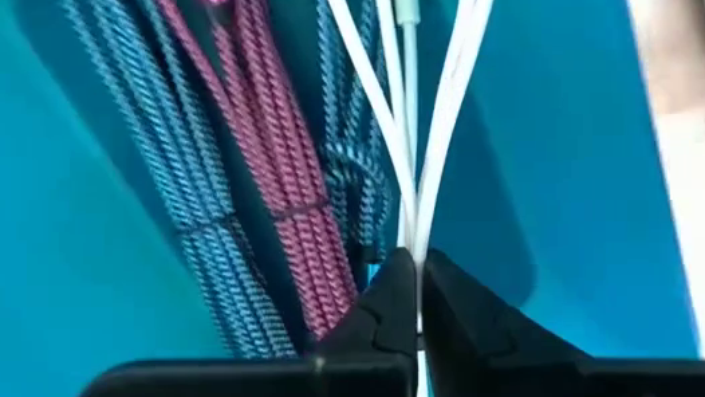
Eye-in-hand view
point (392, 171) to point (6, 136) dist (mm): 109
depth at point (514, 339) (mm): 62
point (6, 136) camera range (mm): 125
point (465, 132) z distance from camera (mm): 131
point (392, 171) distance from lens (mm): 124
